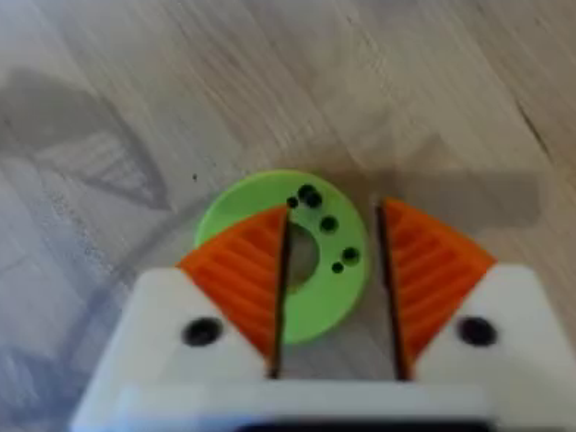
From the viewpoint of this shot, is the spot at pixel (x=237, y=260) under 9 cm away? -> no
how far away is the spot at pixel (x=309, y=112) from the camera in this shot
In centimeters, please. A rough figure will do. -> 28 cm
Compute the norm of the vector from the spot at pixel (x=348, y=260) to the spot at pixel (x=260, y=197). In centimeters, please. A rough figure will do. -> 6 cm
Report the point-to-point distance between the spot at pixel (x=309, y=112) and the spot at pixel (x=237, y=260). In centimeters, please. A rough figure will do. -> 13 cm
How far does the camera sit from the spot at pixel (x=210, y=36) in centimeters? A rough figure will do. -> 28 cm
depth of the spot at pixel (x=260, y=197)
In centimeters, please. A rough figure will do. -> 27 cm
